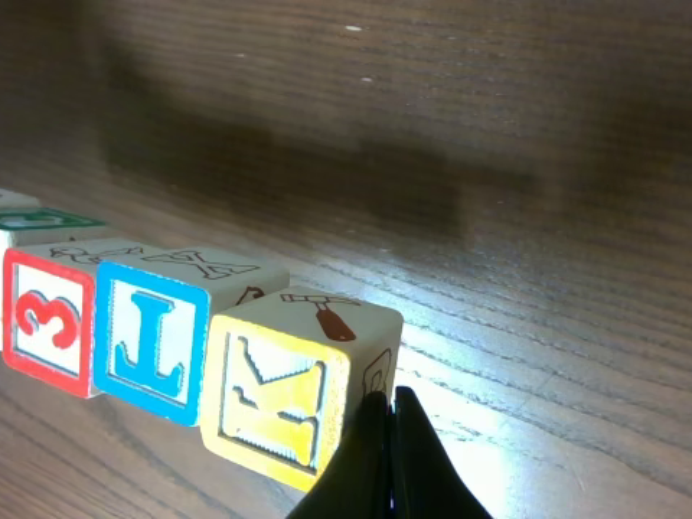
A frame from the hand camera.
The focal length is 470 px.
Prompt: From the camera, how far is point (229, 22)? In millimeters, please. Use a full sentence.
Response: From the viewpoint of this photo, point (229, 22) is 170 millimeters away.

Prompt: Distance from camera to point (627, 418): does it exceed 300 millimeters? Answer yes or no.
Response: no

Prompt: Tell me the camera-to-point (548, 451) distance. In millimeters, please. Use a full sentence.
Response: The range from the camera to point (548, 451) is 150 millimeters.

